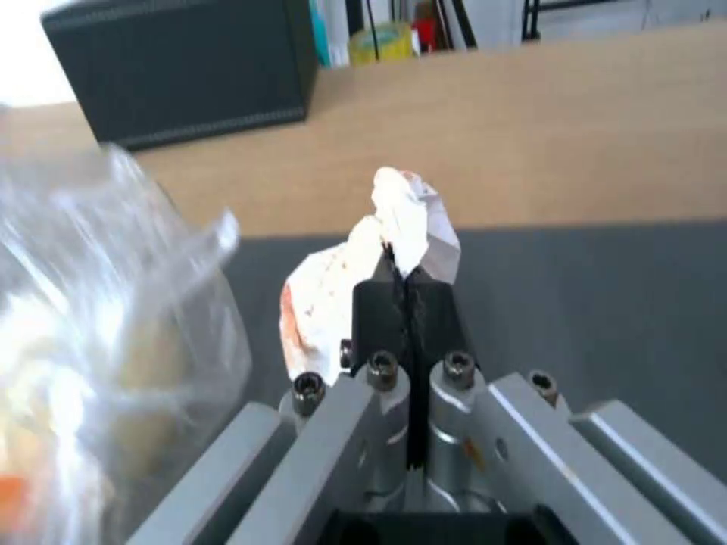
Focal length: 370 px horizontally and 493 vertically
Measured from the camera, is the surface at x=493, y=232 farther than the surface at x=297, y=150? Answer: No.
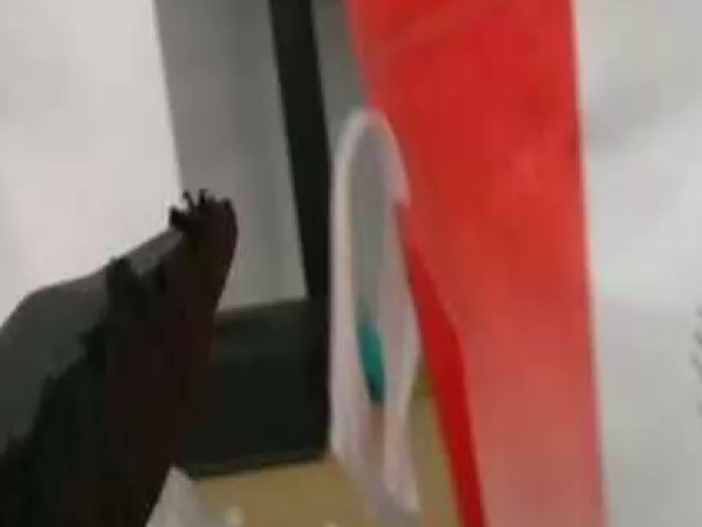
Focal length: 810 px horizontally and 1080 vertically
Measured from the camera, is the surface at x=388, y=380 farther than the surface at x=591, y=176? Answer: Yes.
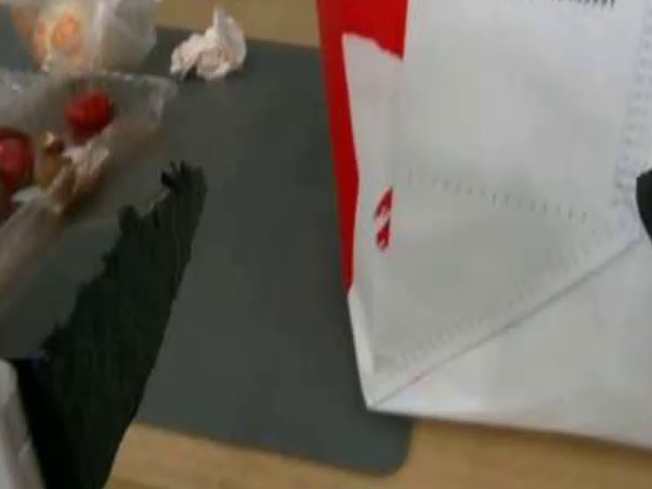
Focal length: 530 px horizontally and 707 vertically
Measured from the camera, is the surface at x=302, y=108 farther than the takeout bag located at x=556, y=99? Answer: Yes.
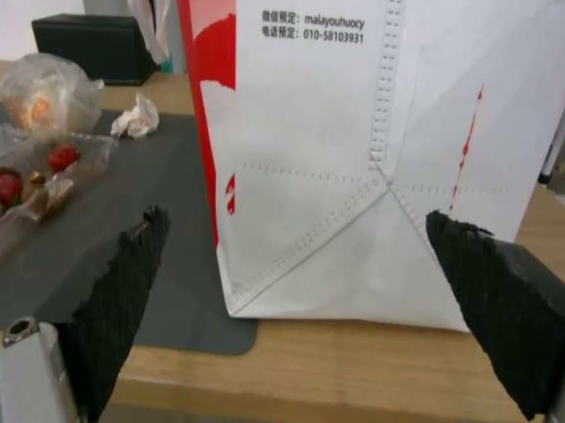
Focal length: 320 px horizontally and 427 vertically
Measured from the camera, is the surface at x=336, y=200 farther than the surface at x=185, y=306? Answer: No.
